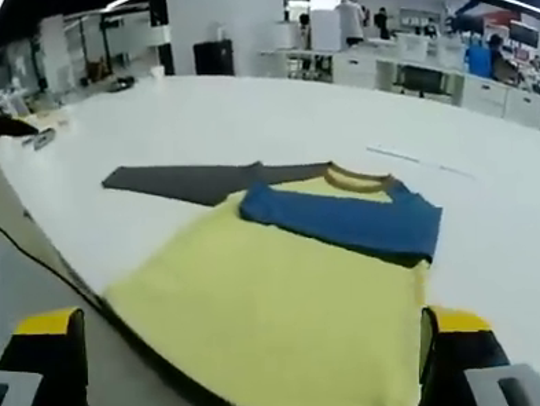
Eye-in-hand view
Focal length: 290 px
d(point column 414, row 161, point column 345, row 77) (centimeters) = 205.9
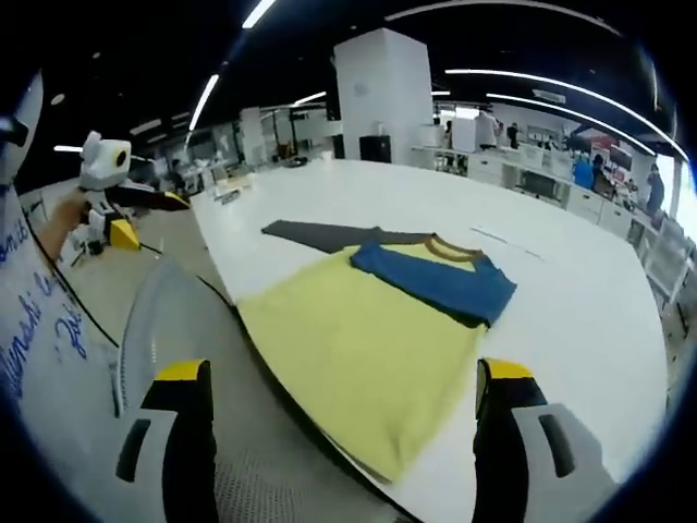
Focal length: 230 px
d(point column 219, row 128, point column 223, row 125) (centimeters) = 12.8
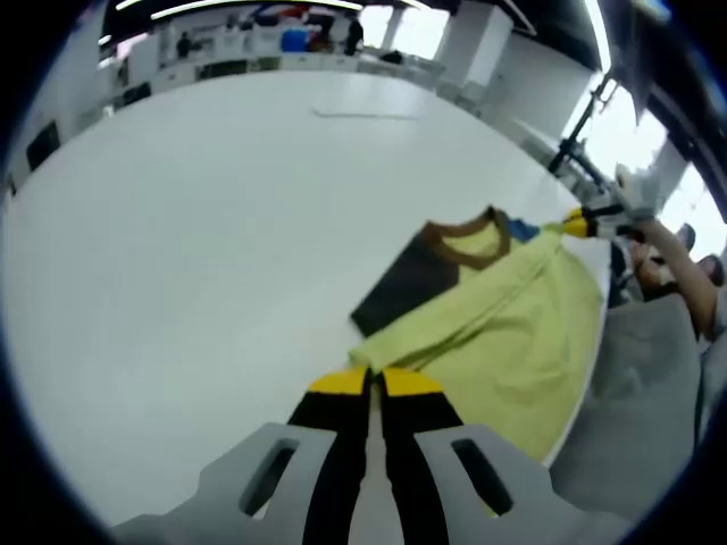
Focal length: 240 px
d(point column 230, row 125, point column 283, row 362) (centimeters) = 37.5
